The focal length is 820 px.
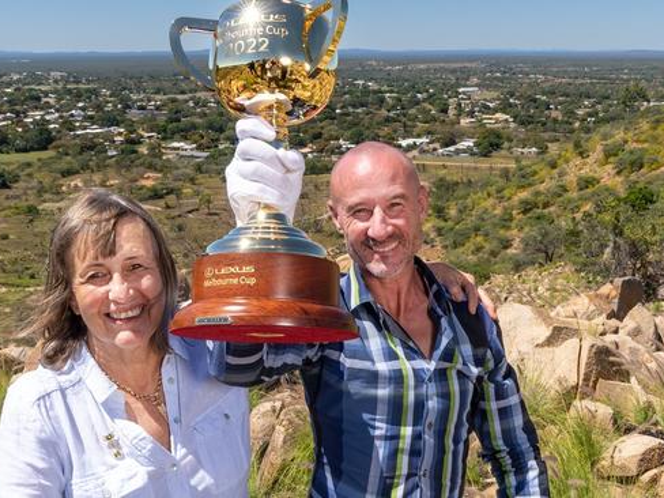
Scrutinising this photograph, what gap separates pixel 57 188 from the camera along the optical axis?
2426 inches

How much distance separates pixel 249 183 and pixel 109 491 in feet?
3.08

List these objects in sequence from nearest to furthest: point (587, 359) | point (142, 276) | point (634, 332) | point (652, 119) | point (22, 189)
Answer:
point (142, 276) < point (587, 359) < point (634, 332) < point (652, 119) < point (22, 189)

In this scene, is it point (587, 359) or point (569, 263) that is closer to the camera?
point (587, 359)

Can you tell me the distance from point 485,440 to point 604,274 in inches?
632

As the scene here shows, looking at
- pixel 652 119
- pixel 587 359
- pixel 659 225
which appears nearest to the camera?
pixel 587 359

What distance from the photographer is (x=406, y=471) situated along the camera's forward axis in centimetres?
238

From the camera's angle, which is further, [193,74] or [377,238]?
[193,74]

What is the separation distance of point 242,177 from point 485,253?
81.9 ft

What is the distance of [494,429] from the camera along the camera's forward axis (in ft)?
8.68

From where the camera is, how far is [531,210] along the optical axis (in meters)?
31.9

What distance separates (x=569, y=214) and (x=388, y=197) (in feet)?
86.2

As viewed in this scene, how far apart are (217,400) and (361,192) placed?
74 cm

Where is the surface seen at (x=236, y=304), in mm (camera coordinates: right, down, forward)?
(-262, 150, 2240)

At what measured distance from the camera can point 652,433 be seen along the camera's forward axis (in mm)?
5070

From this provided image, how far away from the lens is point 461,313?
2595 mm

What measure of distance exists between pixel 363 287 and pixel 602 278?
1611 cm

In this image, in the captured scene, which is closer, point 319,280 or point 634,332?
point 319,280

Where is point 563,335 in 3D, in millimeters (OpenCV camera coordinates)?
(1800, 671, 6434)

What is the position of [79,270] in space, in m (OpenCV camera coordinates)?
(-0.70, 0.06, 2.26)

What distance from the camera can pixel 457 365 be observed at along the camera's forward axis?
2.47 metres

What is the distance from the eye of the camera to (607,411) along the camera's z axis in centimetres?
522

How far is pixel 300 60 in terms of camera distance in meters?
2.73
